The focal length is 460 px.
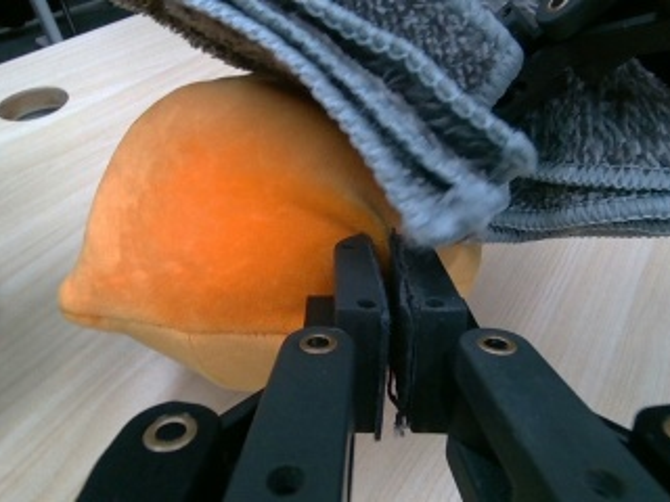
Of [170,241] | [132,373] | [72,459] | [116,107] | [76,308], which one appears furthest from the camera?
[116,107]

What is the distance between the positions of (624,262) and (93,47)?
450 mm

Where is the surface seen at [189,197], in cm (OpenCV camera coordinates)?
(-3.2, -1.2, 10.1)

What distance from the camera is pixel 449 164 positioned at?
0.304 ft

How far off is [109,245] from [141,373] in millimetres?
103

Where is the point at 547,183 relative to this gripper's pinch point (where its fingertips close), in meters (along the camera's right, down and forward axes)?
(0.043, -0.025, 0.001)

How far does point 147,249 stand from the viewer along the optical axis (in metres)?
0.10

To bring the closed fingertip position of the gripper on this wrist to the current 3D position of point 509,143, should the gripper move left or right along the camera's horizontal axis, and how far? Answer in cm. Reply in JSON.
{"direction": "right", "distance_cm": 2.4}

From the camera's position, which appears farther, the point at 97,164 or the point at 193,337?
the point at 97,164

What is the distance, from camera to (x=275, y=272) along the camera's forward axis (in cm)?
10.1

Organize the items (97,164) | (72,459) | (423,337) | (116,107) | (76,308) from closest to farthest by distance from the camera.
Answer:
1. (423,337)
2. (76,308)
3. (72,459)
4. (97,164)
5. (116,107)

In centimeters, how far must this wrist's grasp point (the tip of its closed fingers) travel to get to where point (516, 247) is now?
15.8

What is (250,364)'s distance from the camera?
0.379 ft

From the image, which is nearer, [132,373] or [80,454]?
[80,454]

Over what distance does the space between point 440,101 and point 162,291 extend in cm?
7.4

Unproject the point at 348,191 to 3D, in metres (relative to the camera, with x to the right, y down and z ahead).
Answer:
(0.003, -0.013, 0.102)

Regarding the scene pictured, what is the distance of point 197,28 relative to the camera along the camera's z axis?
114mm

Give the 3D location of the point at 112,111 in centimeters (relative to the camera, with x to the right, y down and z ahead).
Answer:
(-16.4, -10.2, 33.5)

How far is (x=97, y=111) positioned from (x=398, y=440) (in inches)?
12.20

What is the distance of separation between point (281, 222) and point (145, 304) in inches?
1.55

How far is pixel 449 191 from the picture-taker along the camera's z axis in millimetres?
93

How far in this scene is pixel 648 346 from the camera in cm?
20.3

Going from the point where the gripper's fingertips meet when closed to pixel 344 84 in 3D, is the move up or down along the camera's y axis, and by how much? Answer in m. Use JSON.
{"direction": "up", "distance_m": 0.042}

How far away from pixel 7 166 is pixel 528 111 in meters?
0.31

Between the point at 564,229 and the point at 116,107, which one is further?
the point at 116,107

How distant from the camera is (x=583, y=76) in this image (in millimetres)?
98

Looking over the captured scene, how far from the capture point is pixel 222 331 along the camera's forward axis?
104mm
